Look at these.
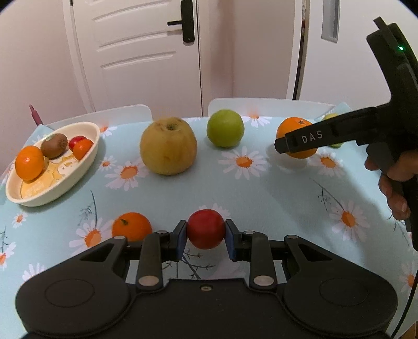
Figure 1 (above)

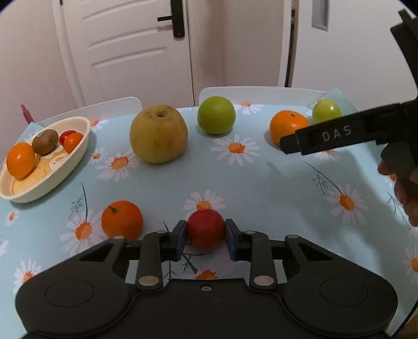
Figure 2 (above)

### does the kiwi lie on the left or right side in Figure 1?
left

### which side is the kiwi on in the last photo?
left

